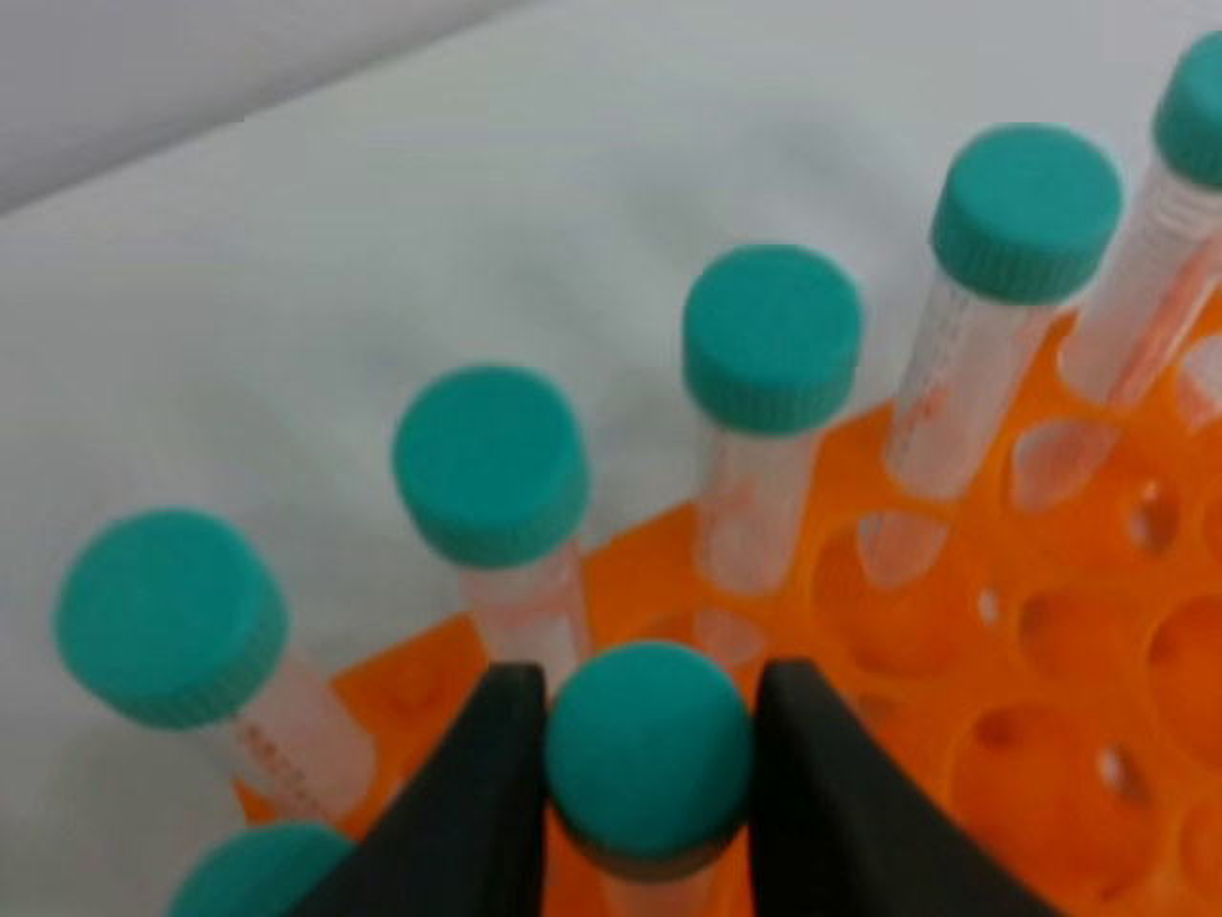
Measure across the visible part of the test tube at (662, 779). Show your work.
Actual size ≈ 1.8 cm
Endpoints: (548, 779), (749, 779)
Size in pixels = 749 - 548 = 201 px
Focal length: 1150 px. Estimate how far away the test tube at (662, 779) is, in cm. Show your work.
Depth = focal length * actual size / size in pixels = 1150 * 1.8 / 201 = 10.3 cm
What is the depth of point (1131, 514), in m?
0.20
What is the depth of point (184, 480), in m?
0.25
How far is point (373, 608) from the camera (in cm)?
23.6
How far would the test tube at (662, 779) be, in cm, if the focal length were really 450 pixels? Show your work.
Depth = focal length * actual size / size in pixels = 450 * 1.8 / 201 = 4.0 cm
